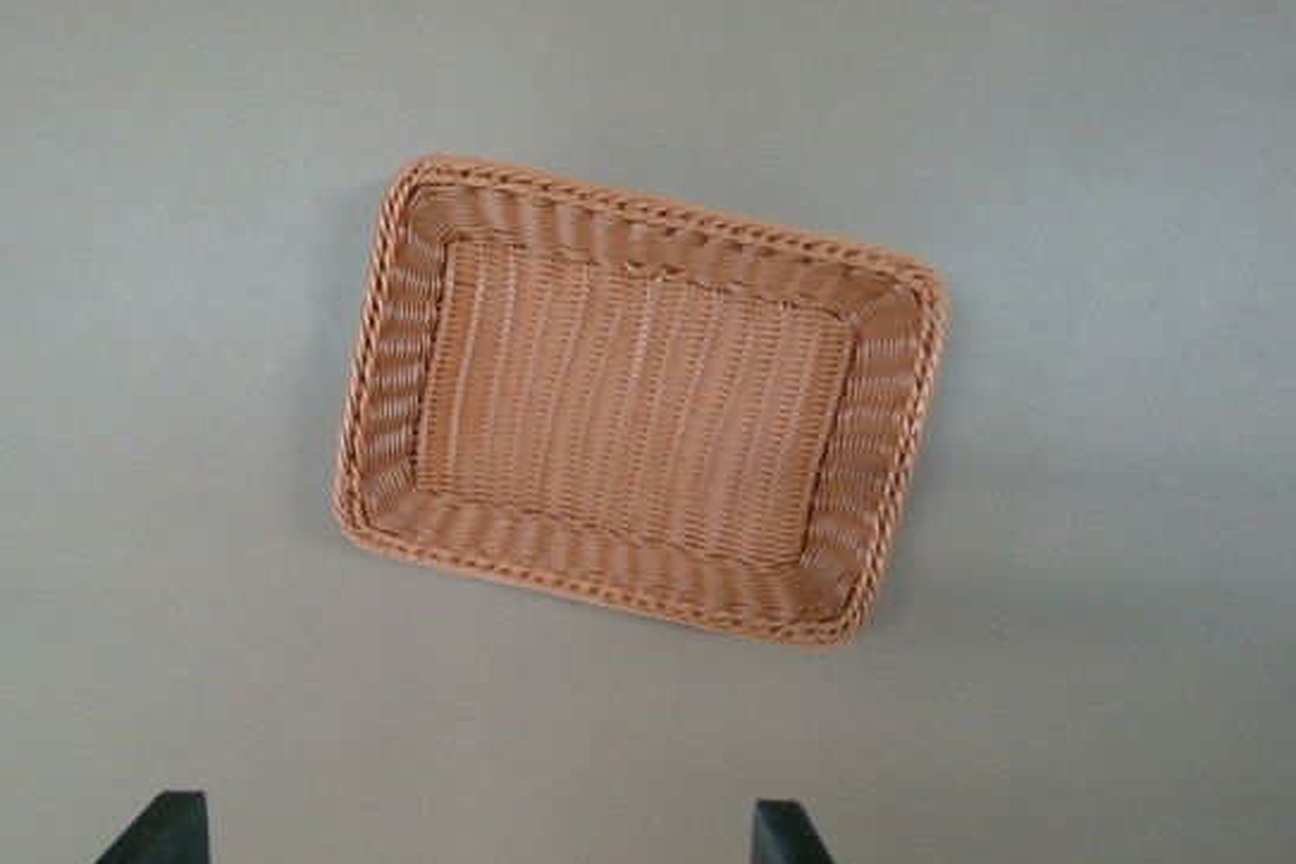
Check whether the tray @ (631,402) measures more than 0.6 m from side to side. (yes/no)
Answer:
No
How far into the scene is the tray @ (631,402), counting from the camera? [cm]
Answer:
It's roughly 62.0 cm from the lens.
